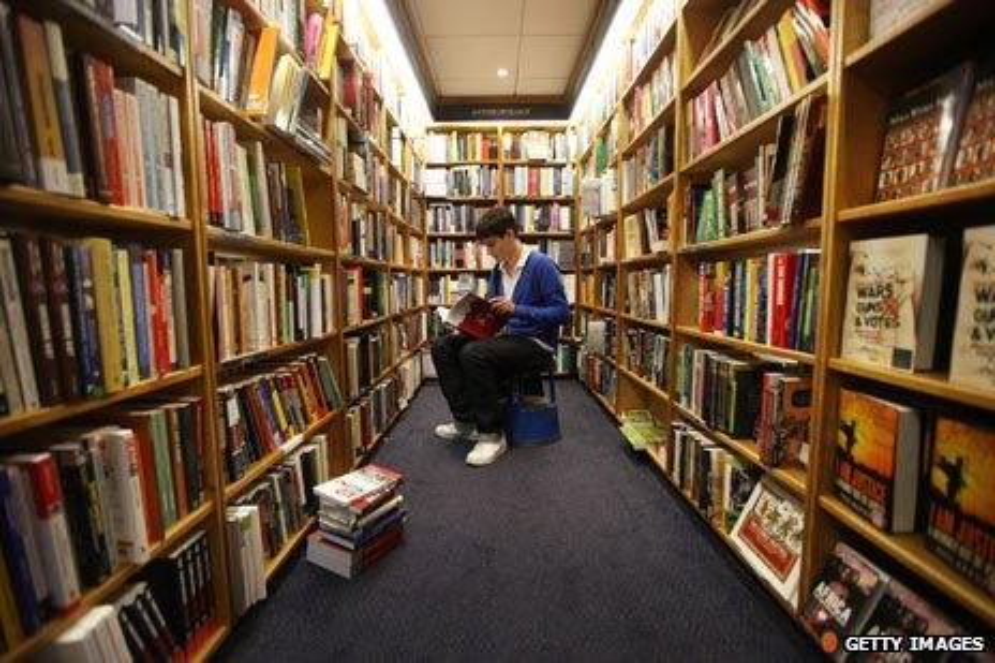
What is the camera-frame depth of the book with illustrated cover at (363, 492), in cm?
165.5
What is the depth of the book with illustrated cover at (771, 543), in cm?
140.2
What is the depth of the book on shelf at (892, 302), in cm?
99.2
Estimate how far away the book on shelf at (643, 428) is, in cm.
266.8
